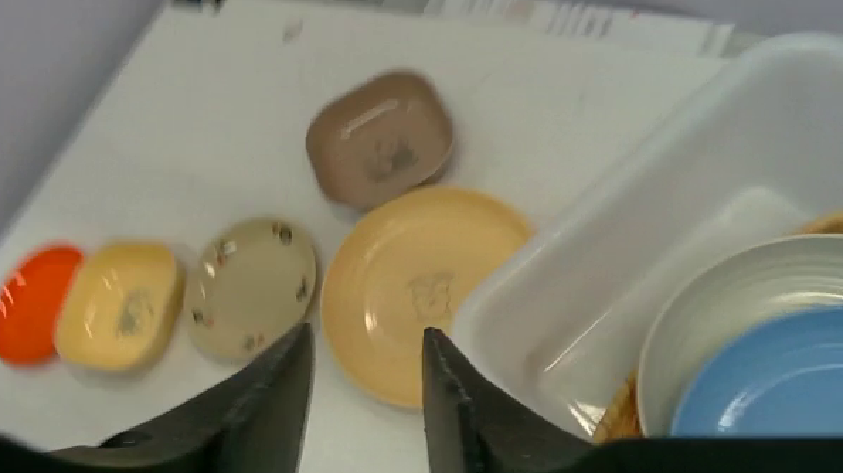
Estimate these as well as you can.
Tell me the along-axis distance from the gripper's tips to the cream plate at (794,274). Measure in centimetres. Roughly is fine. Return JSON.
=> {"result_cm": 14}
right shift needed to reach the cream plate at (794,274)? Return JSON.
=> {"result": true}
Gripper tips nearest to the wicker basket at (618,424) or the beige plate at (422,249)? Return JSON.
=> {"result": "wicker basket"}
